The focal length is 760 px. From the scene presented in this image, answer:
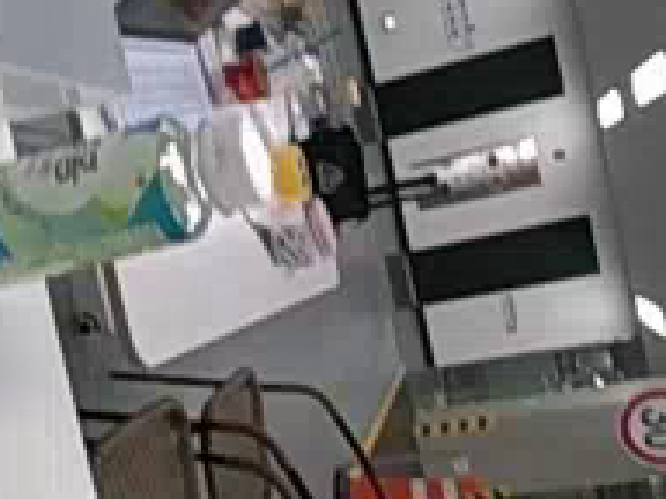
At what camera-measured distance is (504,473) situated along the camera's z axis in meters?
5.772

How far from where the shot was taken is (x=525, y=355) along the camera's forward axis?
327.76 inches

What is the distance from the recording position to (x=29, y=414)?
0.411m

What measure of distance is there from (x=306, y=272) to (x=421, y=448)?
5.038m

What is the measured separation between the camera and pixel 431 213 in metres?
8.536

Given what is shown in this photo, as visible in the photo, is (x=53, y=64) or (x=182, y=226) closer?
(x=182, y=226)

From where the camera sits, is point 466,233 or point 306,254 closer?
point 306,254

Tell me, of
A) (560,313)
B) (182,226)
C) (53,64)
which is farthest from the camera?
(560,313)

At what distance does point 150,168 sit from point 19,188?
6.3cm

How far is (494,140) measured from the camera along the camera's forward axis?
8.302m

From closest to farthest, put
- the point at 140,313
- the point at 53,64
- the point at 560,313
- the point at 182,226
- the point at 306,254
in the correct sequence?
1. the point at 182,226
2. the point at 53,64
3. the point at 140,313
4. the point at 306,254
5. the point at 560,313

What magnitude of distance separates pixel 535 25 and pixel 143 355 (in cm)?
802.1

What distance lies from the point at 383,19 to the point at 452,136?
148.7cm

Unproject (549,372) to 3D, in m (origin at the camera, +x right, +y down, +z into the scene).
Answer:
(2.249, 1.316, 8.234)

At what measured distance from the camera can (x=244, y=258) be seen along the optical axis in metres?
1.214

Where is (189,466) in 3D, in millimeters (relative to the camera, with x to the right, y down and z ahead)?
(-287, 431, 1449)

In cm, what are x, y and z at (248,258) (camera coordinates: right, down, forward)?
(-14.2, 1.5, 122.7)

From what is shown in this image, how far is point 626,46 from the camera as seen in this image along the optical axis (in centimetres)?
683.8

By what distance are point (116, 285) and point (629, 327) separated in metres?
8.009

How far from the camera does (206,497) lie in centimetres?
158.4

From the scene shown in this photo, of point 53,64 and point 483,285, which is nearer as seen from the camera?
point 53,64

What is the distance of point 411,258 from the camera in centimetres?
861.6

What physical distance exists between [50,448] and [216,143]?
0.232 metres
